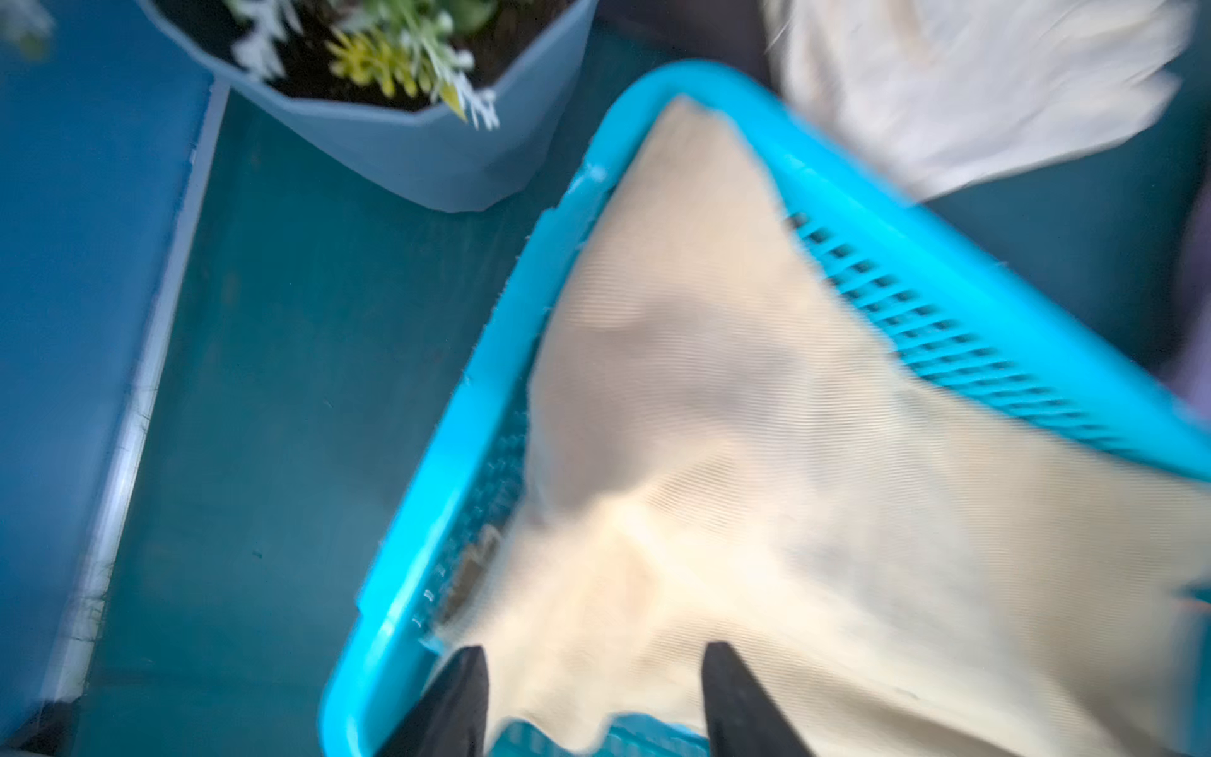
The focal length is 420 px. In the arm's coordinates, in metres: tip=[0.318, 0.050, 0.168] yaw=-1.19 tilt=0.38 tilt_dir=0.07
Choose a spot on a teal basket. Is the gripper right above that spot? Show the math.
Teal basket: pixel (977, 332)
Going straight down, the gripper lands at: (568, 456)
Gap right in the picture ≈ 0.160 m
Gap up in the picture ≈ 0.065 m
Picture right, in the arm's axes = (cos(yaw), sin(yaw)) = (cos(-1.19), sin(-1.19)) = (0.372, -0.928)
Picture up, in the arm's axes = (-sin(yaw), cos(yaw)) = (0.928, 0.372)
Move = gap right × picture right + gap up × picture up = 0.160 × (0.372, -0.928) + 0.065 × (0.928, 0.372) = (0.120, -0.124) m
Target = tip + move = (0.318, 0.050) + (0.120, -0.124) = (0.438, -0.074) m
Distance to move = √(0.120² + (-0.124)²) = 0.173 m
Lined up (within 0.02 m)? 0.173 ≥ 0.02, so no
